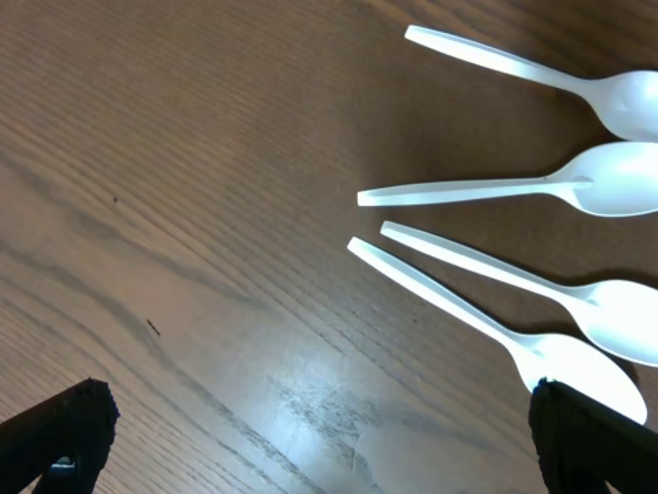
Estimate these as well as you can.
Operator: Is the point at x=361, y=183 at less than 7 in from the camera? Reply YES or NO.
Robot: NO
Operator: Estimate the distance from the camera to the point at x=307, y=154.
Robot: Approx. 10.4 in
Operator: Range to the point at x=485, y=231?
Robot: Approx. 9.6 in
